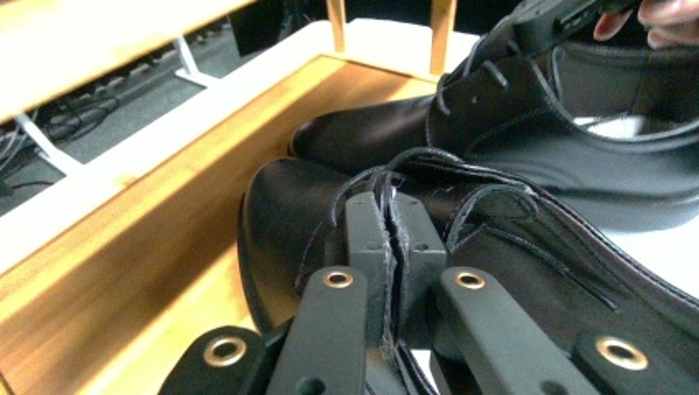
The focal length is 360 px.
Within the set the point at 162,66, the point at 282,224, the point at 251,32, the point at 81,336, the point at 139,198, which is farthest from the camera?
the point at 162,66

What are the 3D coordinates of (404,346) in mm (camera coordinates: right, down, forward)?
(13, 35, 83)

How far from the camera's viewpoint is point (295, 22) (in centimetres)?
157.7

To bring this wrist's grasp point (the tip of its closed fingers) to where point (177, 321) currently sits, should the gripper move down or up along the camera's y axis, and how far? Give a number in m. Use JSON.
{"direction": "down", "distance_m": 0.077}

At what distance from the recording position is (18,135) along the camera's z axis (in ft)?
5.573

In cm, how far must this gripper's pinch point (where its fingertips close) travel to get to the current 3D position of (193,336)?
18.2

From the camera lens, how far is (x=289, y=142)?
355 millimetres

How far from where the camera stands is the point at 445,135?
0.206m

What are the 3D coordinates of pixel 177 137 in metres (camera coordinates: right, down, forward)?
(-0.182, -0.064, 0.380)

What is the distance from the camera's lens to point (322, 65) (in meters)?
0.455

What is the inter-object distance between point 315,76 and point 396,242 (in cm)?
38.8

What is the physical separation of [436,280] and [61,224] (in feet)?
1.163

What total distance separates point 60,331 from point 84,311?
1.7 cm

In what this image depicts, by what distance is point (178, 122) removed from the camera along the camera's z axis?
40.0 centimetres

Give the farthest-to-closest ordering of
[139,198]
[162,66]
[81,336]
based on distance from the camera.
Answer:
1. [162,66]
2. [139,198]
3. [81,336]

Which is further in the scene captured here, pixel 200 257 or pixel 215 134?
pixel 215 134

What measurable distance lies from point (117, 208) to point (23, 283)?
8.4cm

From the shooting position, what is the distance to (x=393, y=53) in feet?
1.510

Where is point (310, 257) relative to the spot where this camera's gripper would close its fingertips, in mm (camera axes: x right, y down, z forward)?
(-26, 19, 39)

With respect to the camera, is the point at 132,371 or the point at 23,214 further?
the point at 23,214

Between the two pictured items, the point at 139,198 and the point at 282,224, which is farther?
the point at 139,198

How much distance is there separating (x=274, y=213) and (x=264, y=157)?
156mm

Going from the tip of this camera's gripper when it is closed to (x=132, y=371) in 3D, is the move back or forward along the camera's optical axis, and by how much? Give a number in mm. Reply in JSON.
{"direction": "forward", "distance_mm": 106}

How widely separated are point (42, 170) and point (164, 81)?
27.89 inches

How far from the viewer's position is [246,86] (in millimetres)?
439

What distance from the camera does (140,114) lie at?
67.26 inches

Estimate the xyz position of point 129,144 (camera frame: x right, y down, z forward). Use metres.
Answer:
(-0.235, -0.057, 0.381)
